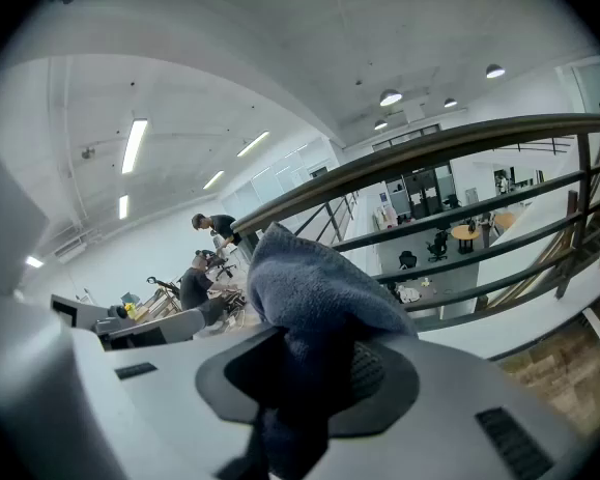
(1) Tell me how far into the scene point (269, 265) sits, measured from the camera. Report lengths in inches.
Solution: Estimated at 4.1 in.
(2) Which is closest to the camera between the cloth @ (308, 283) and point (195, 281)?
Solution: the cloth @ (308, 283)
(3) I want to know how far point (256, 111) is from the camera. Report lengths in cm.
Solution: About 388.2 cm from the camera.
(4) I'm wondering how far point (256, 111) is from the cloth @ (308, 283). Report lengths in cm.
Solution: My estimate is 557.4 cm.
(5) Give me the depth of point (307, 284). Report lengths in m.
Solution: Roughly 0.089 m from the viewpoint.
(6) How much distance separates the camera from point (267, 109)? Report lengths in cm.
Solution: Roughly 395.9 cm from the viewpoint.
